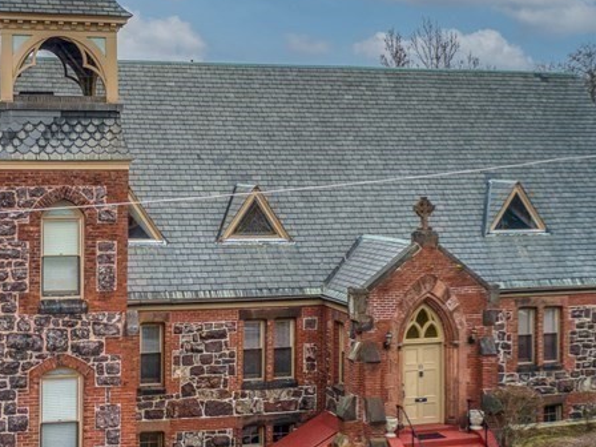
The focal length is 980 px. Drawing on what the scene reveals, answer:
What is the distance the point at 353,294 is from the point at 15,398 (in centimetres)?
807

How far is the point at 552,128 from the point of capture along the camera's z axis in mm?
28705

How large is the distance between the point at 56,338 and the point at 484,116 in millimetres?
15823

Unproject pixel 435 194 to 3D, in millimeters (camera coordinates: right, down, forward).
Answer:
(3526, -771, 26154)

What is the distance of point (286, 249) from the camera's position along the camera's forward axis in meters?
23.6

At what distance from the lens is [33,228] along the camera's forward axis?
16049 millimetres

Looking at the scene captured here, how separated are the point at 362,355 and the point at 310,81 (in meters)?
8.53

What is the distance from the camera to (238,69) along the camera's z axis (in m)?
26.1

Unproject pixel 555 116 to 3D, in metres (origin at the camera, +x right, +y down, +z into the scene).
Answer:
(7.28, -3.10, 29.02)

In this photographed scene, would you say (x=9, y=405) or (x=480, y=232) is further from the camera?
(x=480, y=232)

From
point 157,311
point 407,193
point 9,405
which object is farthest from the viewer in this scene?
point 407,193

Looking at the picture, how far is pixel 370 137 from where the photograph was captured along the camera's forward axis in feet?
86.5

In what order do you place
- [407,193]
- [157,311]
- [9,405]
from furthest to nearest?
[407,193] → [157,311] → [9,405]

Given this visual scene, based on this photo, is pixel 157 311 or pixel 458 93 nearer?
pixel 157 311

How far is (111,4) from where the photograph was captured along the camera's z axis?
1659 cm

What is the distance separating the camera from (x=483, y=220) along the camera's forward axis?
26.2m

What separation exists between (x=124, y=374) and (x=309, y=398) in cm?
751

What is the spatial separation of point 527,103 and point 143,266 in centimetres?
1306

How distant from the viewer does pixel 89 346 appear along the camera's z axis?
1650 centimetres

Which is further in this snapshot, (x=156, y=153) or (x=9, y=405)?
(x=156, y=153)

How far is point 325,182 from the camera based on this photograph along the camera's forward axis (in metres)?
25.1

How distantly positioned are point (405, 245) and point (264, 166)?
13.9 feet

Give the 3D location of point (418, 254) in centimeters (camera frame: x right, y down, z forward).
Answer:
(260, 66, 2216)
